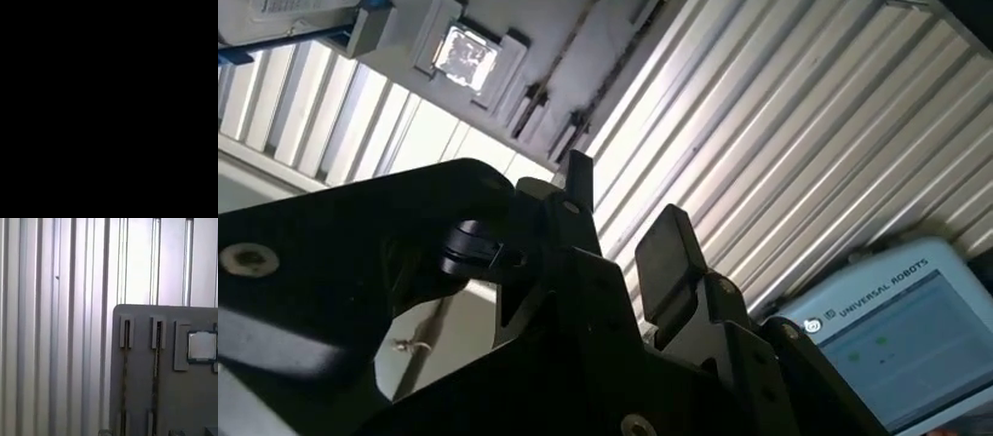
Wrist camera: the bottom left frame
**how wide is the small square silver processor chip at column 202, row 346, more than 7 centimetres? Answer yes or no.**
No.

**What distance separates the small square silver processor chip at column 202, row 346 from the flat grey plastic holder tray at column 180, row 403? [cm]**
Around 7.3 centimetres.

